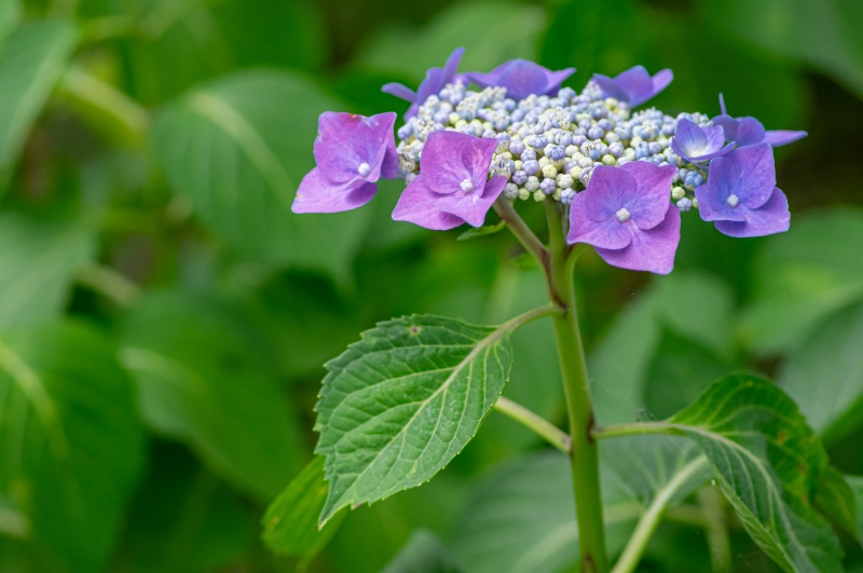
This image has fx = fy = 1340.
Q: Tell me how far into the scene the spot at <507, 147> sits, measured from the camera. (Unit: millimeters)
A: 331
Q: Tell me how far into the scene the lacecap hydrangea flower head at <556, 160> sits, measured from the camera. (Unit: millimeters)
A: 322
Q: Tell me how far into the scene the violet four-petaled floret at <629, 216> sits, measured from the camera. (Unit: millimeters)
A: 313
